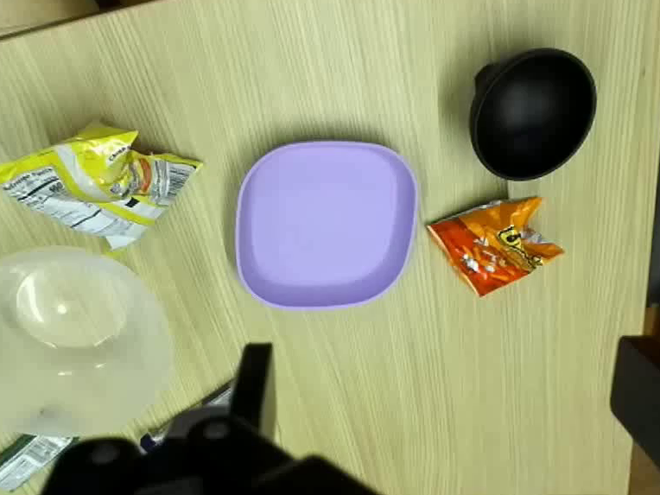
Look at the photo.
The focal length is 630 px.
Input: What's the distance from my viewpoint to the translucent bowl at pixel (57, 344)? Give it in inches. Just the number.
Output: 26.3
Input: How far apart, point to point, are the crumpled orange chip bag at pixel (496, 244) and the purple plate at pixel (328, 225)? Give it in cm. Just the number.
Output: 17.9
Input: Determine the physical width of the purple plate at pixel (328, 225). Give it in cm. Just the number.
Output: 18.7
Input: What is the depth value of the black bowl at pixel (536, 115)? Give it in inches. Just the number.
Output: 24.8
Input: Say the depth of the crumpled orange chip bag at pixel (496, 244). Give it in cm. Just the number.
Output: 67.0
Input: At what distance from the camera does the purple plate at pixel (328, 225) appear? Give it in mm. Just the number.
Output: 663
